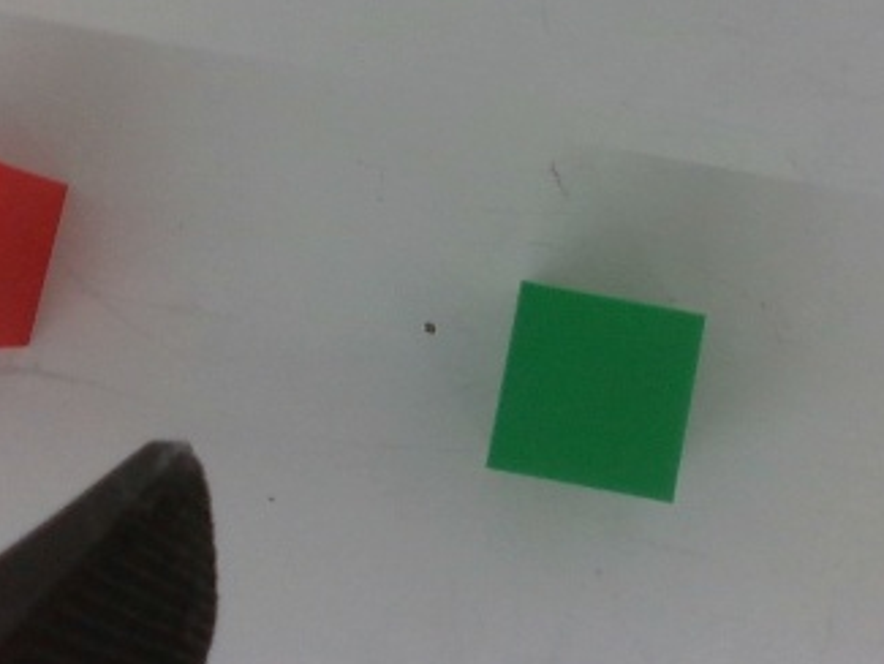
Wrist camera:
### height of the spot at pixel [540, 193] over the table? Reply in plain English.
It's 0cm up.

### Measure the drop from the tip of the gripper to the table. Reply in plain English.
The tips are 25cm up.

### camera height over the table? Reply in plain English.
The camera is at 38cm.

